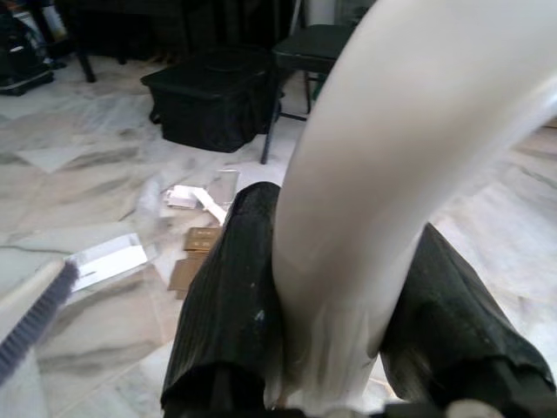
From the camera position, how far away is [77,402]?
69.3 cm

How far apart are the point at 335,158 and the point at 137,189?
117.3 centimetres

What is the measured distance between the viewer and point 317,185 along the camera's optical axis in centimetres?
6.6

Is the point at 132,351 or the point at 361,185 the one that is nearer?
the point at 361,185

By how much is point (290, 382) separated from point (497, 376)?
38mm

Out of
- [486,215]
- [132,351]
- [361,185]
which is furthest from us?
[486,215]

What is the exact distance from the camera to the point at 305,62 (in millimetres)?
941

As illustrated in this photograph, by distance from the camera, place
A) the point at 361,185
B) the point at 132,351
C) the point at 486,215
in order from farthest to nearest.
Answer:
the point at 486,215 > the point at 132,351 > the point at 361,185

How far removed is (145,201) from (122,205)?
0.236 ft

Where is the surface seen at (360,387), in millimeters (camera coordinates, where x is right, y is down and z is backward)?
(19, 41, -75)

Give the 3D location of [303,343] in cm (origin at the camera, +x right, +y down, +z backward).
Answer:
(0.5, 2.7, -6.4)

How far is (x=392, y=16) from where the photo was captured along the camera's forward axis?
62mm

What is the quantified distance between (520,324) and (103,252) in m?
1.04

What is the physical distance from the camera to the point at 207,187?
113.9cm

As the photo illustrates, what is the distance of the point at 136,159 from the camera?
1259mm

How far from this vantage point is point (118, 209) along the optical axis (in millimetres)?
1071

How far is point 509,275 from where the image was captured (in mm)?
879

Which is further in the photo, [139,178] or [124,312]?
[139,178]

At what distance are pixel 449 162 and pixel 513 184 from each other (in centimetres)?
131.7

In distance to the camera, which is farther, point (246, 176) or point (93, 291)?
point (246, 176)

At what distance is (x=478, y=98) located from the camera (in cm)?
5.5

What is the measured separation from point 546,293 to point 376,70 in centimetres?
104.6

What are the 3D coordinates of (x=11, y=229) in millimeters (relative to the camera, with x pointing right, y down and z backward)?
(-779, 89, -1017)
